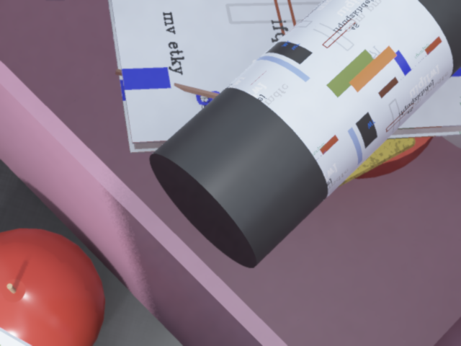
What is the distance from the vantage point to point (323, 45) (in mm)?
394

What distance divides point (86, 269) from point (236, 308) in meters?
0.188

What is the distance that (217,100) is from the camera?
39.6 cm

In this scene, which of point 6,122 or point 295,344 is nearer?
point 6,122

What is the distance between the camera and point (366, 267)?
56.4cm

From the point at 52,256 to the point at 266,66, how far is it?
16.6cm

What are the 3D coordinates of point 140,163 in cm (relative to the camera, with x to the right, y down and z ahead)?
(-5.1, -0.6, 58.2)

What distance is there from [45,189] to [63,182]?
0.086 m

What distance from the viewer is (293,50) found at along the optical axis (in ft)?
1.301

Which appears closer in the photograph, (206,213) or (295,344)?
(206,213)

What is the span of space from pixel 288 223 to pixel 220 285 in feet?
0.190

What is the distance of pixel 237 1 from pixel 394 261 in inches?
6.98

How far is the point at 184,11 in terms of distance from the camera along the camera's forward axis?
0.475 metres

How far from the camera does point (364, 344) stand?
21.69 inches

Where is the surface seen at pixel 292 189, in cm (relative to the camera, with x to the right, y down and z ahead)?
(2.3, 0.6, 38.2)

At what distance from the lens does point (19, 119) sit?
0.392m

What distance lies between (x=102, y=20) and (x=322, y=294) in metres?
0.209

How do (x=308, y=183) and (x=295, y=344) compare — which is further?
(x=295, y=344)

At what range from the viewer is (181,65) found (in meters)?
0.460

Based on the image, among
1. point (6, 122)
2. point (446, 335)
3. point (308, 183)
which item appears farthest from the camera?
point (446, 335)

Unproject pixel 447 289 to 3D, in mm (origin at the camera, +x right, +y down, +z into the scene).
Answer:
(120, 64, 561)

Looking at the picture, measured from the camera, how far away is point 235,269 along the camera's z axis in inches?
22.17

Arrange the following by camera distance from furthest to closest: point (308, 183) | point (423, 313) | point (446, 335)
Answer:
1. point (423, 313)
2. point (446, 335)
3. point (308, 183)
